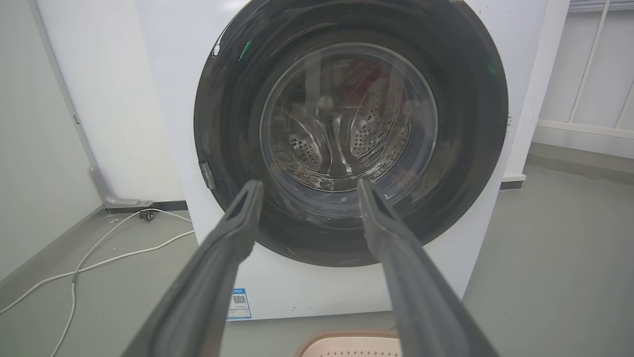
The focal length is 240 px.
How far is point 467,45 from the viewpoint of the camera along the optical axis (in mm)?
328

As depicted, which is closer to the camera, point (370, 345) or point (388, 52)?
point (388, 52)

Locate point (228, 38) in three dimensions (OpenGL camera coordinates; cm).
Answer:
(-11.6, 17.8, -32.3)

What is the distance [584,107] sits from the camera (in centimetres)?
135.3

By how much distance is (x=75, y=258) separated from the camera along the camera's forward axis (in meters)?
0.872

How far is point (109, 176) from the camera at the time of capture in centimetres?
106.3

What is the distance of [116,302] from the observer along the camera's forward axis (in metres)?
0.706

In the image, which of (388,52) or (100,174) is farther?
(100,174)

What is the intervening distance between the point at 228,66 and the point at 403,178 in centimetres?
36.6

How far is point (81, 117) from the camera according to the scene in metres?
0.943

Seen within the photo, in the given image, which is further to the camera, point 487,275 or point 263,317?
point 487,275

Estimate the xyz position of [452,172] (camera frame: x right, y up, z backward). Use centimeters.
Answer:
(24.0, -0.2, -41.9)

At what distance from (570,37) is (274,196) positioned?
191.0cm

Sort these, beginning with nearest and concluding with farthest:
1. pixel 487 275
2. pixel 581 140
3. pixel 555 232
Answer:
1. pixel 487 275
2. pixel 555 232
3. pixel 581 140

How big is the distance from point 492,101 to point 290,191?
37.0 centimetres

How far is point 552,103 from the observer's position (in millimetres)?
1456

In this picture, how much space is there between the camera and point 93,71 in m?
0.869

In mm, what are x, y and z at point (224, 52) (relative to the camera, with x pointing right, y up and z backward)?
(-123, 162, -330)

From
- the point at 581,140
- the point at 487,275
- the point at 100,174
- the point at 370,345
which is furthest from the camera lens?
the point at 581,140

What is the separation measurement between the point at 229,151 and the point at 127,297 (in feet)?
2.232

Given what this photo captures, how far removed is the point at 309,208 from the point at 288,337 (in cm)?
35.0

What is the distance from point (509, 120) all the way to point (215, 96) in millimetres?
486

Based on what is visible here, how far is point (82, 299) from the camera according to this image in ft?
2.348
